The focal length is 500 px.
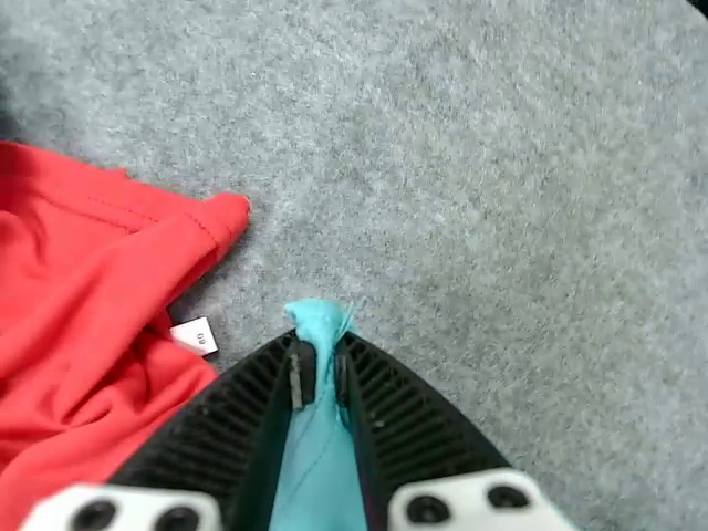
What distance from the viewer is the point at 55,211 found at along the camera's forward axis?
0.604ft

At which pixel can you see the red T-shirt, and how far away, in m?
[76, 321], 0.171 m

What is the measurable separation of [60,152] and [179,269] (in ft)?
0.240

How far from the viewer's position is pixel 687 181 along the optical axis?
23.2cm

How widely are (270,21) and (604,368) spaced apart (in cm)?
20.7

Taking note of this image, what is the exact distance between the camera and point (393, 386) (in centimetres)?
10.4

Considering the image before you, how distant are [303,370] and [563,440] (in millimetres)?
157

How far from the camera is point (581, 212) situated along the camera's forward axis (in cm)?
22.4

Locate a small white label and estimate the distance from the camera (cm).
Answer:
[194, 335], 19.0 cm

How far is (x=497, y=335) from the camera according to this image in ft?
0.710

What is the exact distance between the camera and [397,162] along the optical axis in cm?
21.6

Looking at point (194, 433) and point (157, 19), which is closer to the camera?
point (194, 433)

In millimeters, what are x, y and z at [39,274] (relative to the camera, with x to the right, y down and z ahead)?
(-107, 6, 180)

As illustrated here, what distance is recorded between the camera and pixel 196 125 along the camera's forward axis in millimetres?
205

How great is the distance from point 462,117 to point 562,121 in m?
0.046

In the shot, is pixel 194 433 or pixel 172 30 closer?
pixel 194 433

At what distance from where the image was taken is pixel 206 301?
0.202 meters

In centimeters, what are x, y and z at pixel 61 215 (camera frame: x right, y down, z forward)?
(-10.2, -1.6, 18.4)
